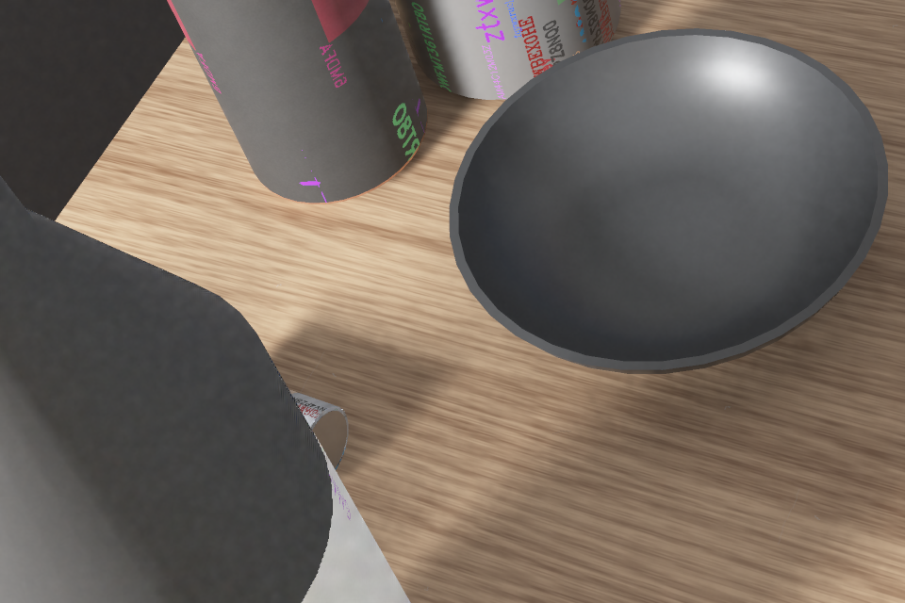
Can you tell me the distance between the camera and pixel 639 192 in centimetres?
54.8

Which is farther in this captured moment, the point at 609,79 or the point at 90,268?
the point at 609,79

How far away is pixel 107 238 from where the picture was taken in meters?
0.598

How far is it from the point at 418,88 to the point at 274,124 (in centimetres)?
6.0

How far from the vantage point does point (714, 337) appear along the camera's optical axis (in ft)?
1.653

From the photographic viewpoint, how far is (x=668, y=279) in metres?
0.525

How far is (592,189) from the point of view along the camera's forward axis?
553mm

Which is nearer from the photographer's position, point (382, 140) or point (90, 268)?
point (90, 268)

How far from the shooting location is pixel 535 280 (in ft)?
1.740

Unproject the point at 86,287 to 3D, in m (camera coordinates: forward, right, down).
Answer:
(0.271, -0.059, -0.002)

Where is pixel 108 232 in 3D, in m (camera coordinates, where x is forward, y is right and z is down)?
(0.600, -0.123, -0.025)

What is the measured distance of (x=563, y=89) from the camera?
0.554 meters

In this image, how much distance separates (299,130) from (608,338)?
12.4cm

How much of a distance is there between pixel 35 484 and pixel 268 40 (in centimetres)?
26.8

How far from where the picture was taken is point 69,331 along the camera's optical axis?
0.874 feet

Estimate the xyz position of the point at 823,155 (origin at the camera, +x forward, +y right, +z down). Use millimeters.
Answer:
(525, 116, -46)

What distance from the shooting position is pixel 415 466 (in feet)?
1.674

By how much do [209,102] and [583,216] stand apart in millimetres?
163

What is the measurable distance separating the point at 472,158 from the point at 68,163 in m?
0.389

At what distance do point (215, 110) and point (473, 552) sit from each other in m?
0.220
